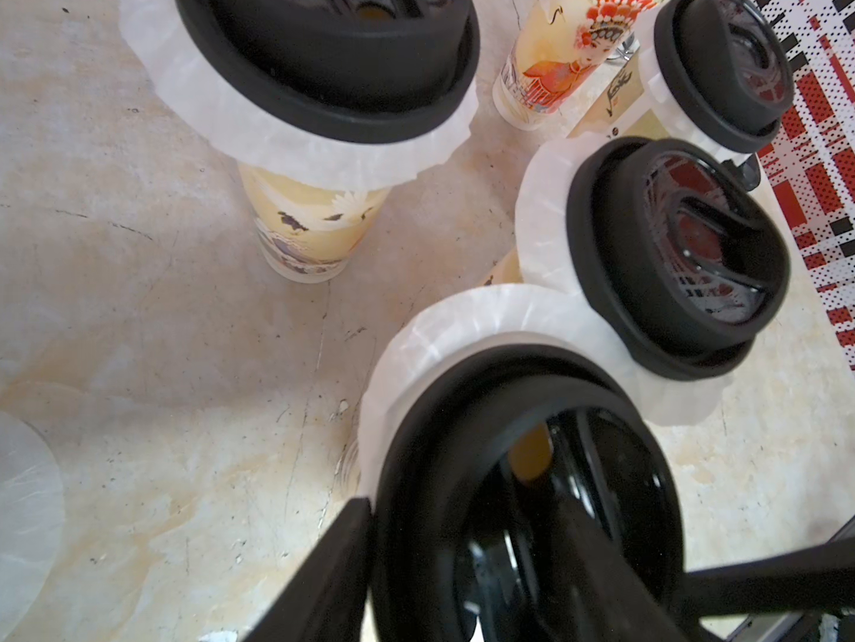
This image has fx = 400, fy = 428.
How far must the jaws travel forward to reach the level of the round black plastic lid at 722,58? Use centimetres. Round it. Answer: Still 15 cm.
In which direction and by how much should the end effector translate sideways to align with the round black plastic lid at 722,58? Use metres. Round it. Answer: 0.12 m right or so.
